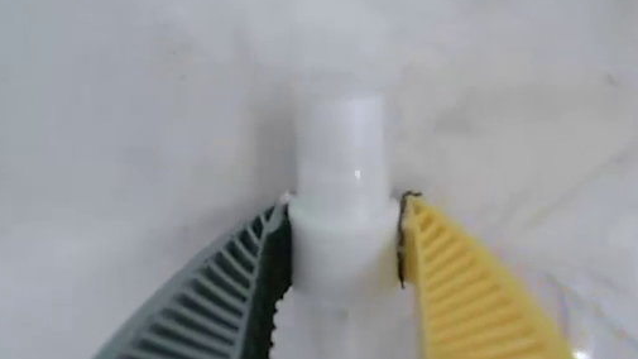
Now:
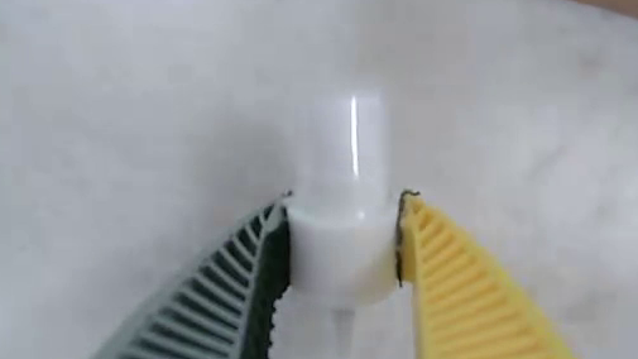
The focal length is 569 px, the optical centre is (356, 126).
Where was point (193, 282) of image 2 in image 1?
on the gripper
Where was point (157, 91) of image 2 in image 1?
out of view
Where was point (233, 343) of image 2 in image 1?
on the gripper
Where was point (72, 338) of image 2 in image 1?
out of view
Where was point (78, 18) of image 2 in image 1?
out of view
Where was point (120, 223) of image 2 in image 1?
out of view
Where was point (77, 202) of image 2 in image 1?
out of view
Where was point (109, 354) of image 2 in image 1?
on the gripper
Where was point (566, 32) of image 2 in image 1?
out of view
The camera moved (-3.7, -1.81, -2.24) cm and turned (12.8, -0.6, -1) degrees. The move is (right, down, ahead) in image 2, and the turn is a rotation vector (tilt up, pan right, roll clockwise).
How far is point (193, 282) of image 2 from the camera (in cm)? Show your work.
In image 1: it moves with the camera, so can't triangulate
Estimated depth ~ 9.8 cm
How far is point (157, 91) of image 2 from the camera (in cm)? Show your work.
In image 1: out of view, so can't triangulate
Estimated depth ~ 14.9 cm
